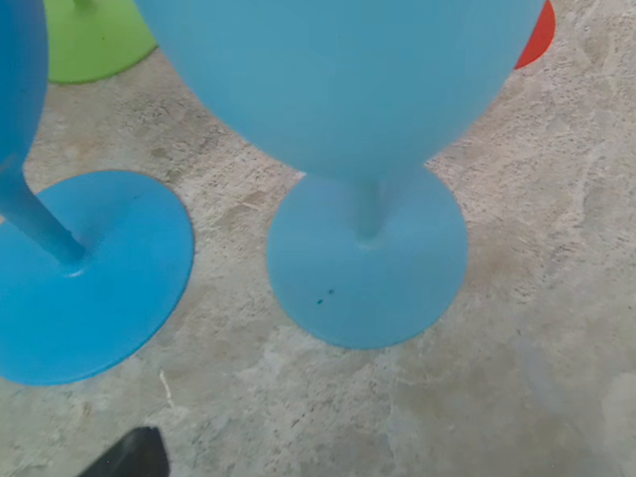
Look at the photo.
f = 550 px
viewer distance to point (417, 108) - 3.6 inches
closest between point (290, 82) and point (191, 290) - Point (290, 82)
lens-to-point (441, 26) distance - 3.0 inches
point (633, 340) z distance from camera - 7.2 inches
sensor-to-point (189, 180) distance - 9.1 inches
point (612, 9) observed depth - 9.8 inches
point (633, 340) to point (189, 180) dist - 7.0 inches
